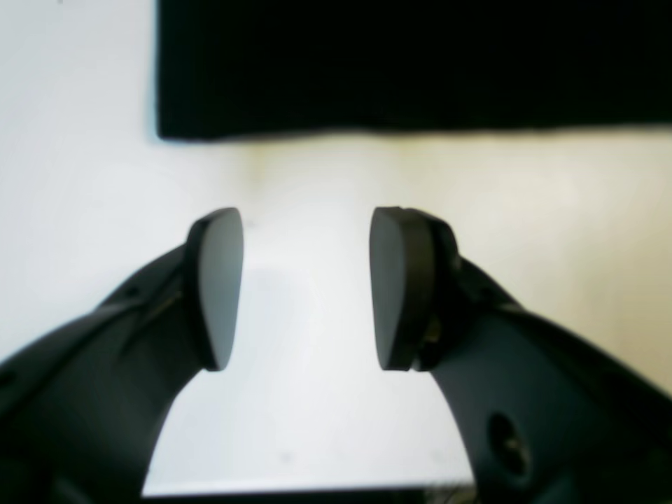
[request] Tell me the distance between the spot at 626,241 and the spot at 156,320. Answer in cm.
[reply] Straight line: 18.5 centimetres.
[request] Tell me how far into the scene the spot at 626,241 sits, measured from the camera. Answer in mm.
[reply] 167 millimetres or so.
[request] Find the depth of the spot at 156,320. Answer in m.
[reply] Estimated at 0.074 metres.
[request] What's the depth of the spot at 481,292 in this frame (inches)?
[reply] 3.2 inches.
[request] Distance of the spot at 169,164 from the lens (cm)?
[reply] Estimated at 15.0 centimetres.
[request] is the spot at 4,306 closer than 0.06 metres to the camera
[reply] no
